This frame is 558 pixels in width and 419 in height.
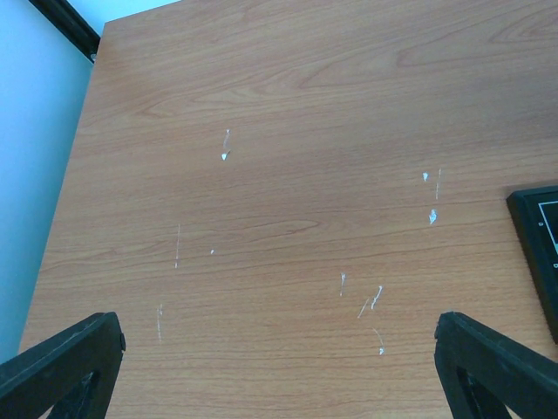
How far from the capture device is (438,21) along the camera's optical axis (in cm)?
36.7

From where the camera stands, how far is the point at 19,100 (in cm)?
44.5

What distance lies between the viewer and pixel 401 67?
35.7 cm

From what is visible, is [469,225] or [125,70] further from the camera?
[125,70]

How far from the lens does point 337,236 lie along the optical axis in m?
0.308

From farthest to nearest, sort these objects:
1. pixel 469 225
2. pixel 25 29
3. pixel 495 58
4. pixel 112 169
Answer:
1. pixel 25 29
2. pixel 112 169
3. pixel 495 58
4. pixel 469 225

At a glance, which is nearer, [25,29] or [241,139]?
[241,139]

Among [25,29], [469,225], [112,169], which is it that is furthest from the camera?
[25,29]

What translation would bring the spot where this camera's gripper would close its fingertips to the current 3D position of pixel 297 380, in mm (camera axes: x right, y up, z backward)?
(17, -101, -178)

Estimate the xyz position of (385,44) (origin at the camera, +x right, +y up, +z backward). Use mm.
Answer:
(122, 185, -374)

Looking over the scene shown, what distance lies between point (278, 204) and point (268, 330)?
11.7 cm

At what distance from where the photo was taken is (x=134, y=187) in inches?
15.51

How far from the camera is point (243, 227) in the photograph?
33.7 centimetres

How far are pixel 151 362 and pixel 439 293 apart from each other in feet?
0.848

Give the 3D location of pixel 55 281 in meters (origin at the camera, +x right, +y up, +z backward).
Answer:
(-0.245, -0.078, -0.375)

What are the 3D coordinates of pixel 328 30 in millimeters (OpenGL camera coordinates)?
(63, 216, -405)

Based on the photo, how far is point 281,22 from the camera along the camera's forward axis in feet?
1.416

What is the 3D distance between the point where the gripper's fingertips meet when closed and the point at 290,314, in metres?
0.206

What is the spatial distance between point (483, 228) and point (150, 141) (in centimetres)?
36.5

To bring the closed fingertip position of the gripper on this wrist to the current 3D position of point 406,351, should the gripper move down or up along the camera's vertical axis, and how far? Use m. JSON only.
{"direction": "down", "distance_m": 0.073}

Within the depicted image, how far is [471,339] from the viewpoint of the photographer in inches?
3.04

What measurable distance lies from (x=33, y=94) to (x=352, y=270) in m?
0.484

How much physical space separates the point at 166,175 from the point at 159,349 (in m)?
0.184

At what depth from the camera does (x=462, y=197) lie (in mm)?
291

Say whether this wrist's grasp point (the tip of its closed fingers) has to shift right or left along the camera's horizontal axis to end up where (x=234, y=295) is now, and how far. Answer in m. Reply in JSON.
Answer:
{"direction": "left", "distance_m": 0.038}

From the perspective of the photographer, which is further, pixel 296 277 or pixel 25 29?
pixel 25 29

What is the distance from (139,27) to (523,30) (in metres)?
0.496
